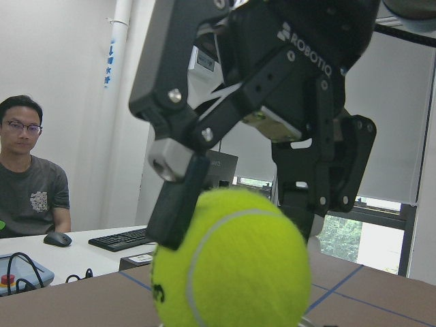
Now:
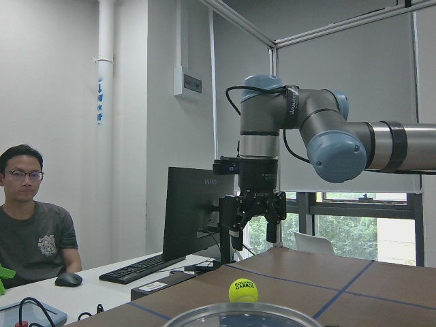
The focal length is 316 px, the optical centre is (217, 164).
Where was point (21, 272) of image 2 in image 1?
[10, 225]
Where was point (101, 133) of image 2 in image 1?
[107, 96]
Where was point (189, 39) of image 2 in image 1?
hidden
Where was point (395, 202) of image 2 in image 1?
[387, 210]
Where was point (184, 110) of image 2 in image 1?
[194, 87]
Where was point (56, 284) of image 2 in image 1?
[44, 241]
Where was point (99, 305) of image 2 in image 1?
[89, 270]
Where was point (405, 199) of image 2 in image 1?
[398, 209]
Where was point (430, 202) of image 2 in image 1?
[423, 216]
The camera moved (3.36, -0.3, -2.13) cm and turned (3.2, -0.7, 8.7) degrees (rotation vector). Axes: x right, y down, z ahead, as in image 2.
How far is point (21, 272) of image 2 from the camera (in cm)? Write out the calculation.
In image 1: (10, 225)
Lens distortion: small
Corrected for the turn = (10, 225) rotated by (-3.2, 0.7, -8.7) degrees = (25, 274)
Parallax in x = 25 − 21 = 4 px, too small to triangulate
Depth ≈ 142.8 cm
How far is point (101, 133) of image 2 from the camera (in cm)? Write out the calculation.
In image 1: (107, 96)
Lens distortion: small
Corrected for the turn = (107, 96) rotated by (-3.2, 0.7, -8.7) degrees = (105, 131)
Parallax in x = 105 − 101 = 4 px, too small to triangulate
Depth ≈ 257.5 cm
